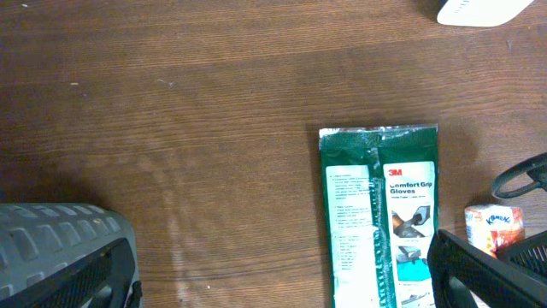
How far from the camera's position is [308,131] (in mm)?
347

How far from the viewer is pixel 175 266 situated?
1.098 feet

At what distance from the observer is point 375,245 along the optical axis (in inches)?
12.61

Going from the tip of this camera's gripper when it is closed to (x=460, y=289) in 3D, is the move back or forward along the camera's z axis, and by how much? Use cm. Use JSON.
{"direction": "back", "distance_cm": 2.5}

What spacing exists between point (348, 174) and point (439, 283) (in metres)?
0.250

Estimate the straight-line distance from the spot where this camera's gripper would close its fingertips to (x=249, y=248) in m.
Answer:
0.255

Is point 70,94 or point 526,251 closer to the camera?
point 526,251

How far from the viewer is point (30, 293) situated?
6.0 cm

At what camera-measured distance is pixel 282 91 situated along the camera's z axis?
1.153 ft

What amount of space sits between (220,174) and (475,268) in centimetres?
29.8

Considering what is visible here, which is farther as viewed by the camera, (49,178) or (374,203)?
(49,178)

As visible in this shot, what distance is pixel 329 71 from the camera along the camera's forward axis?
0.353m

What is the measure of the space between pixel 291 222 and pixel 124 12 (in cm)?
34.8

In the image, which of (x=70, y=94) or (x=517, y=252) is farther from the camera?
(x=70, y=94)

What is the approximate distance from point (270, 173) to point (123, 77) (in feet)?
0.744

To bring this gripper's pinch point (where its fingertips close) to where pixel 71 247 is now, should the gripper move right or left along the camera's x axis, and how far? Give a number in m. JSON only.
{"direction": "left", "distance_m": 0.168}

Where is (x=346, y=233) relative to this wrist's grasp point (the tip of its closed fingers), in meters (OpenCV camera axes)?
(0.084, 0.057, 0.225)

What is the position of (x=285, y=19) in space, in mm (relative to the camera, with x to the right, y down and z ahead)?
(13, -176, 359)

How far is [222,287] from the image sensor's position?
13.06 inches

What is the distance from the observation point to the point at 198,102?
352 millimetres

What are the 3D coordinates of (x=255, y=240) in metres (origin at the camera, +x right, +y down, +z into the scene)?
(-0.023, 0.104, 0.336)

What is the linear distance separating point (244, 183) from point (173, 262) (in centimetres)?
12.8

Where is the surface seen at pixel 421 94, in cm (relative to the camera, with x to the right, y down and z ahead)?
(18.6, -7.6, 34.8)

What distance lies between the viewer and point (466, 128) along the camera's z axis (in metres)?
0.344

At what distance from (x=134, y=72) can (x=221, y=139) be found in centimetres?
14.5
